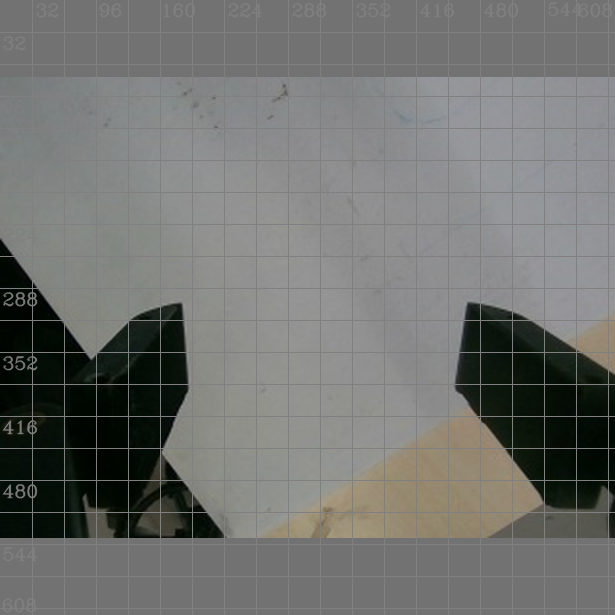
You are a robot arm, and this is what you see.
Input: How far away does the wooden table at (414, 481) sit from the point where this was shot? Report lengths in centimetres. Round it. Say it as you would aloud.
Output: thirty-four centimetres
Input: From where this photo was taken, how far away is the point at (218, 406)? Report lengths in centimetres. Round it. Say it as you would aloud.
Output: thirty-three centimetres
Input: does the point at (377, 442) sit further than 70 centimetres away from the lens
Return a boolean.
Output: false
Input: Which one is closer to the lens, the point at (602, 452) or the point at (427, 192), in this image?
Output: the point at (602, 452)
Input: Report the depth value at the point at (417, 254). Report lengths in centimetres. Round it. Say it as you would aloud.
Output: thirty-two centimetres
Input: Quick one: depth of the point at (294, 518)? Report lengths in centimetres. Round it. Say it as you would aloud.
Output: thirty-four centimetres
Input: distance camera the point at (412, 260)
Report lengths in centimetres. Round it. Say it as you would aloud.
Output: thirty-two centimetres
